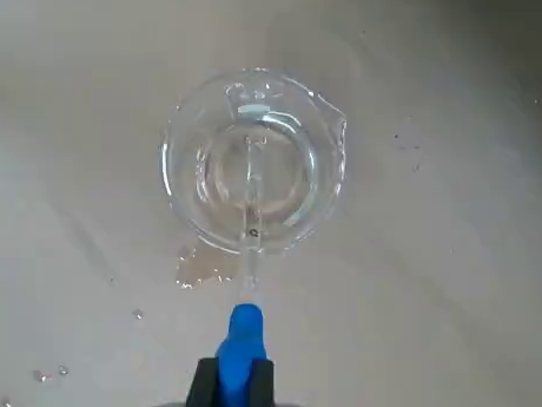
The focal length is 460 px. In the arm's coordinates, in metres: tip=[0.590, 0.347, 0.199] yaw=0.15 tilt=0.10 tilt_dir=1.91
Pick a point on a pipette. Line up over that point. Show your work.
Pipette: pixel (239, 342)
Where the gripper would land: (258, 290)
Offset right in the picture ~ 0.001 m
Offset up in the picture ~ 0.014 m, after correcting for the viewing angle (in raw pixels, the point is below the landing spot)
Picture right, in the arm's axes = (cos(yaw), sin(yaw)) = (cos(0.15), sin(0.15)) = (0.989, 0.149)
Picture up, in the arm's axes = (-sin(yaw), cos(yaw)) = (-0.149, 0.989)
Move = offset right * picture right + offset up * picture up = 0.001 * (0.989, 0.149) + 0.014 * (-0.149, 0.989) = (-0.001, 0.014) m
Target = tip + move = (0.590, 0.347) + (-0.001, 0.014) = (0.589, 0.361) m
Length of the move = sqrt((-0.001)**2 + 0.014**2) = 0.014 m
Lined up before the move (within 0.02 m)? 0.014 < 0.02, so yes
